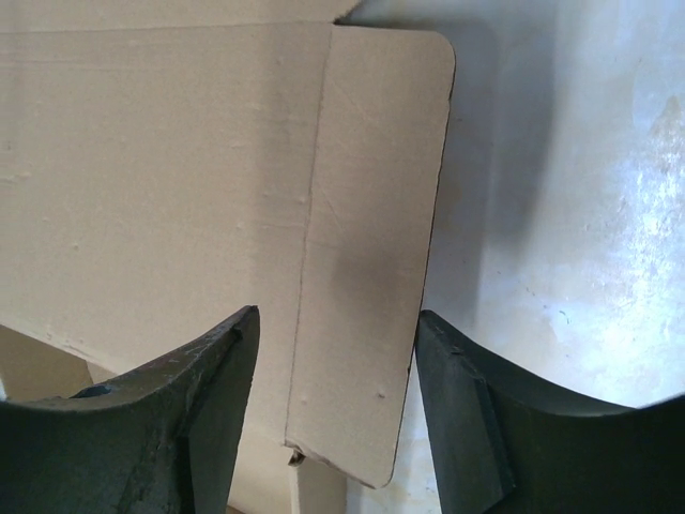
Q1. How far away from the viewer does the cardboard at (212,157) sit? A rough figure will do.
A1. 19 cm

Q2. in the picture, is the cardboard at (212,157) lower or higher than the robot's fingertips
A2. higher

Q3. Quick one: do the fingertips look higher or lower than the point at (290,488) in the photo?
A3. higher

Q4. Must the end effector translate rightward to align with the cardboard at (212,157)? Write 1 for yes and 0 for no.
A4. 0

